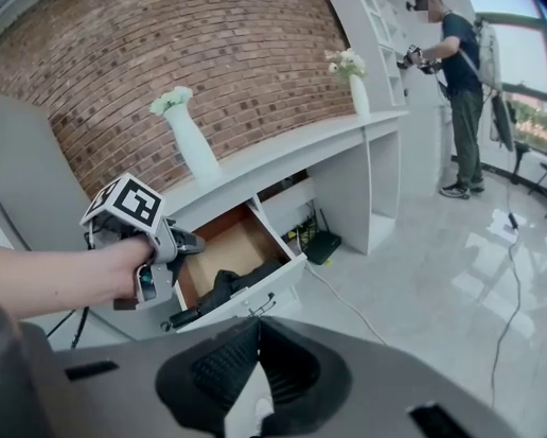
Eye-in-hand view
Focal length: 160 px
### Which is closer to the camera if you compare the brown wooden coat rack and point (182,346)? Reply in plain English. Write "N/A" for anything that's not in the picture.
N/A

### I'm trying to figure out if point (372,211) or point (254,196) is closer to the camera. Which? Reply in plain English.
Point (254,196) is closer.

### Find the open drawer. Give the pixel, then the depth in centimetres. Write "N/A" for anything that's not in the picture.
(241,300), 27 centimetres

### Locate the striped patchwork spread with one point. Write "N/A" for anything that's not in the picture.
N/A

